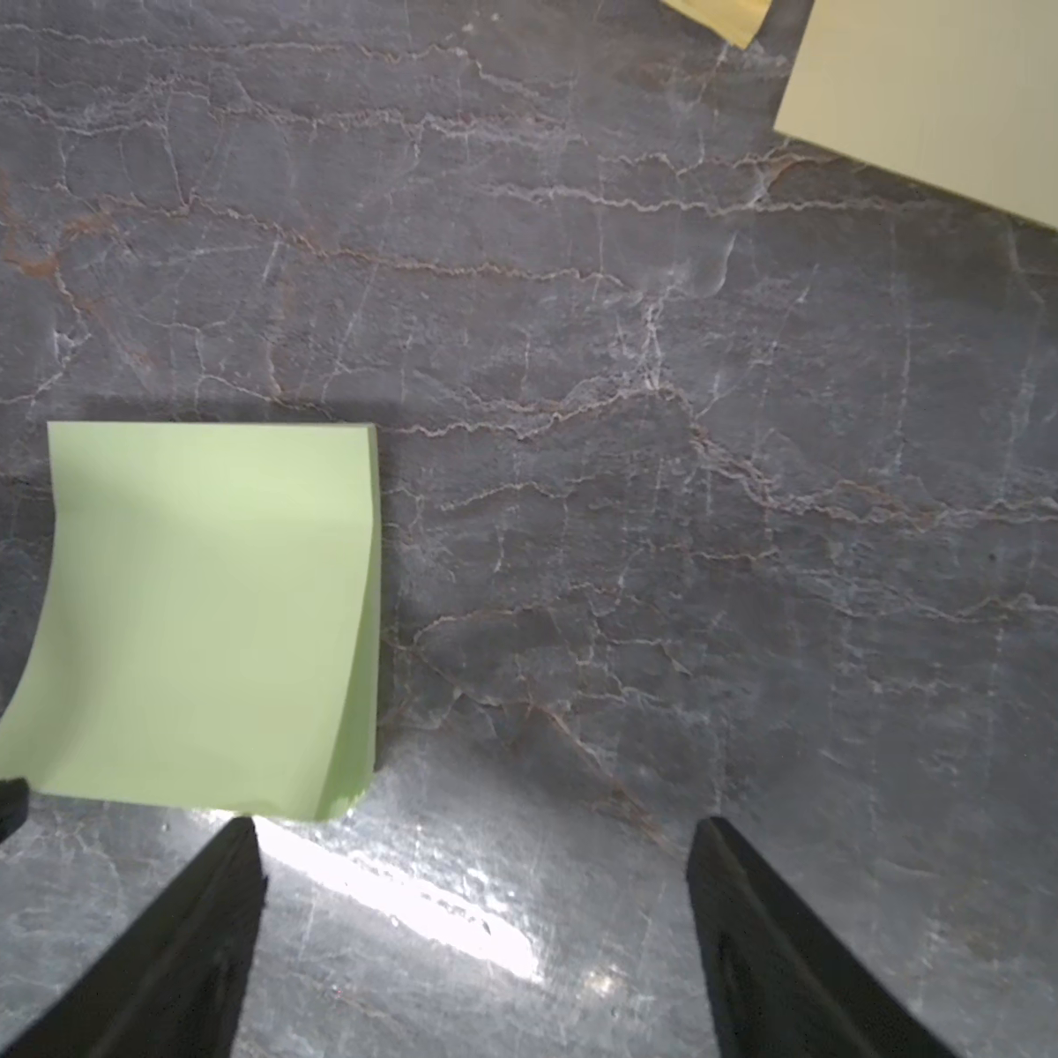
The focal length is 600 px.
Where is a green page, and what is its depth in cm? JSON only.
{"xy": [200, 681], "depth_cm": 13.9}
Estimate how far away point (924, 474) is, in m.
0.128
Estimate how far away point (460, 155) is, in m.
0.142
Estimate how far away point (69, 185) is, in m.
0.153
